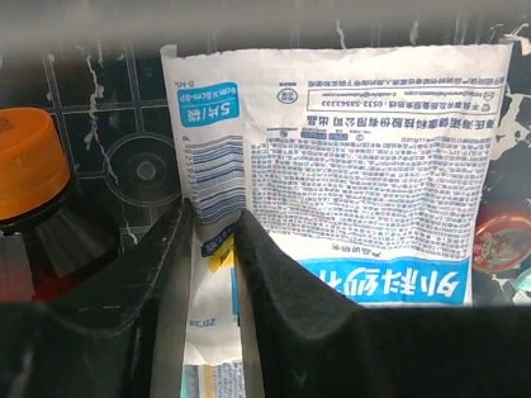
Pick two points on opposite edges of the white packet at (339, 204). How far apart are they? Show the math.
Physical span ≈ 7.7 cm
Opposite edges: (193, 205), (479, 204)
Span in pixels = √((479 - 193)² + (205 - 204)²) = 286 px
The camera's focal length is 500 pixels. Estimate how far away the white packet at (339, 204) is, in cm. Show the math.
Depth = focal length · physical span / span in pixels = 500 · 7.7 / 286 = 13.5 cm
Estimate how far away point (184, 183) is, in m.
0.143
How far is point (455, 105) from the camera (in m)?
0.119
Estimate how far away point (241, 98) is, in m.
0.124
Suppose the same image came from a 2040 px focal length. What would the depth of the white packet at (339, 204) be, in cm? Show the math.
Depth = focal length · physical span / span in pixels = 2040 · 7.7 / 286 = 54.9 cm
